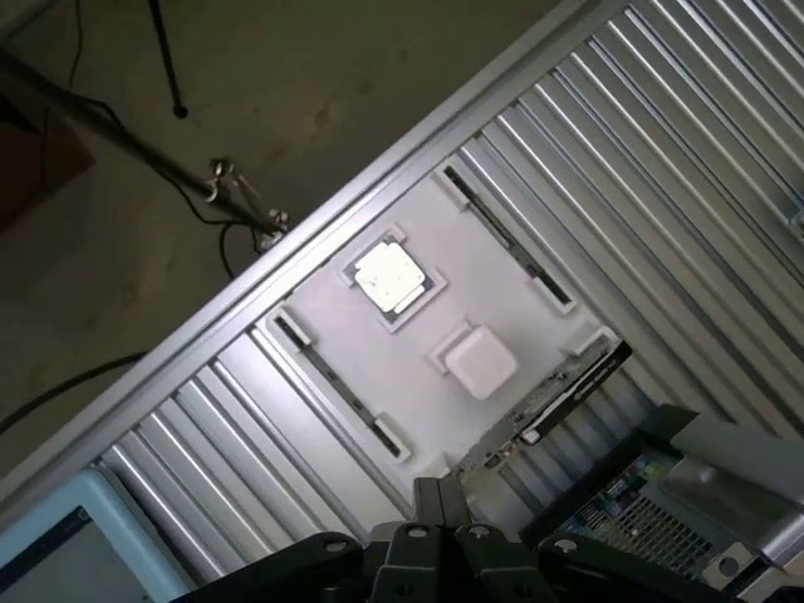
If you set the square silver processor chip next to the white square block seen at (478, 362) on a table, which would be smaller?
Options: the white square block | the square silver processor chip
Answer: the white square block
In the image, should the ram move up or down to reach the computer case seen at (684, 495)?
Options: down | up
Answer: down
Taking the ram as the fixed target, in which direction, right or left, must the white tray seen at (504, 303) travel within the frame?
Options: left | right
Answer: left
Considering only the image's vertical axis, to reach the computer case seen at (684, 495), which way does the square silver processor chip need to move?
Options: down | up
Answer: down
